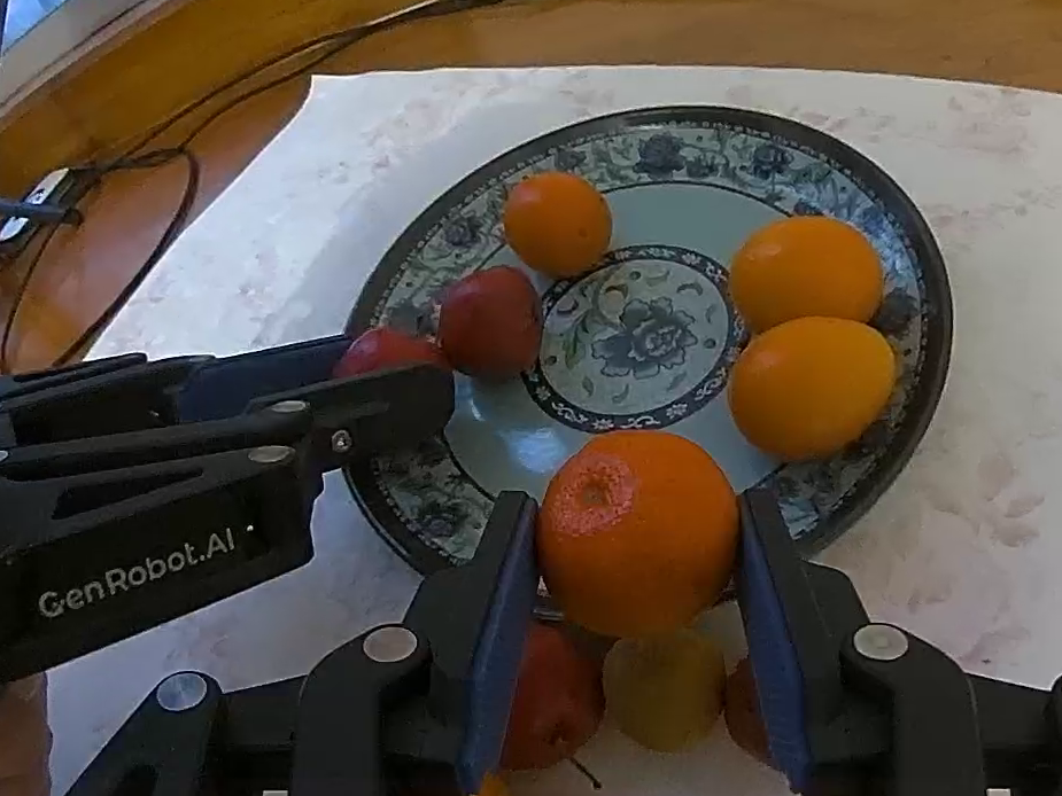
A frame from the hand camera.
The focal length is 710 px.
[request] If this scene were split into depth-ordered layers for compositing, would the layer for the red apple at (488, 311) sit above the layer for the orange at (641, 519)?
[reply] no
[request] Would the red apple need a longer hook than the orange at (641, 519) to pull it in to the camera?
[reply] yes
